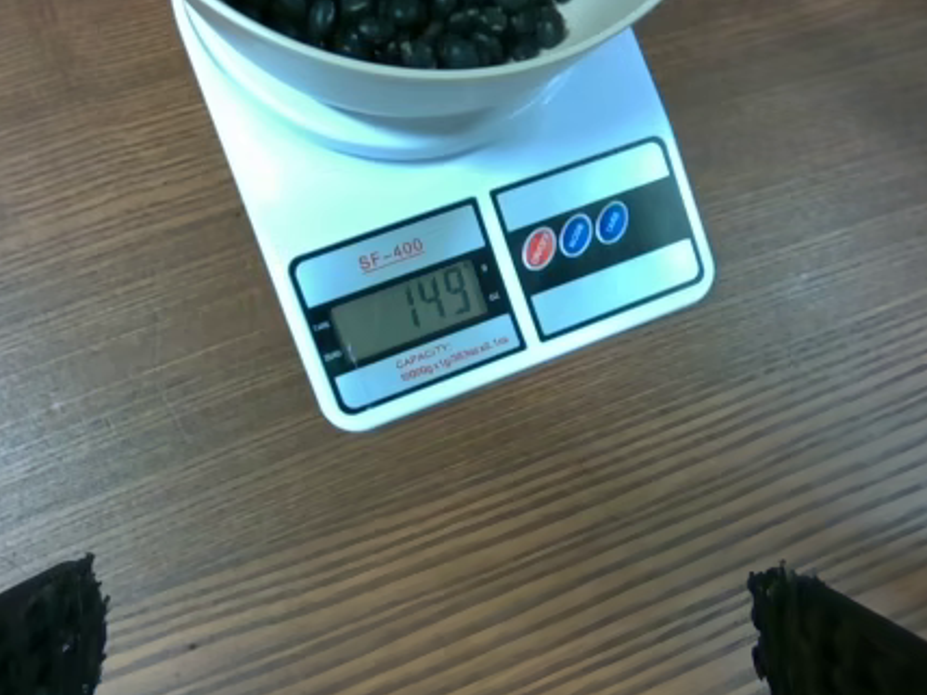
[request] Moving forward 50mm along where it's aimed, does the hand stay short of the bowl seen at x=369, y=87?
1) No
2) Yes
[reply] 2
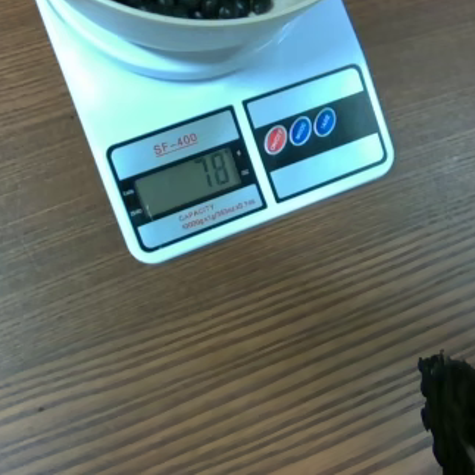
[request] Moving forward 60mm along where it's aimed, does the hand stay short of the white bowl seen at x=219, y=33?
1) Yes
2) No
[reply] 1
